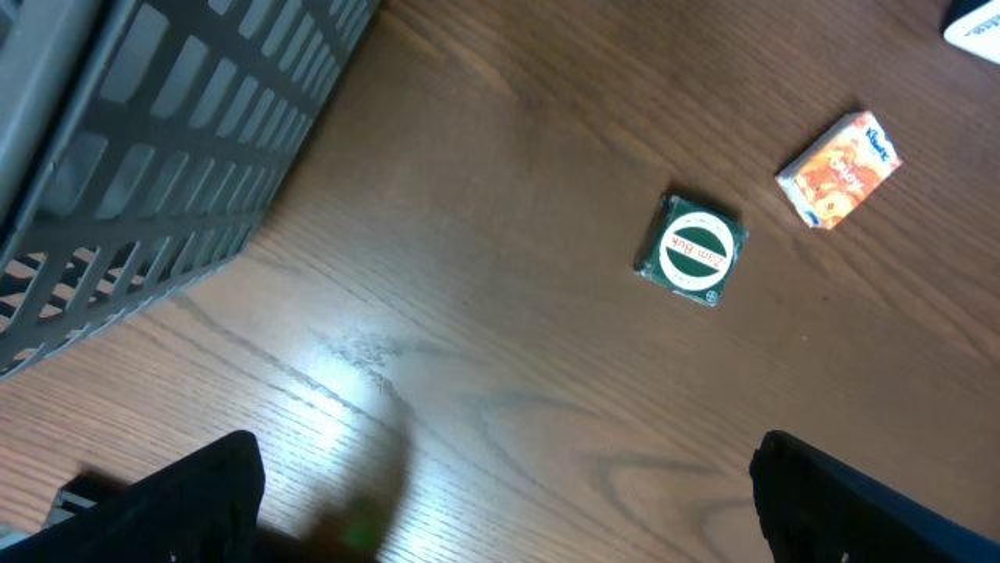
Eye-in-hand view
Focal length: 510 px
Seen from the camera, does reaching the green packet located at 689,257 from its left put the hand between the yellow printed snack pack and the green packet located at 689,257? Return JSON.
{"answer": "no"}
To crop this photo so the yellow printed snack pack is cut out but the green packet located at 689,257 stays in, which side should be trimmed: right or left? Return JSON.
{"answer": "right"}
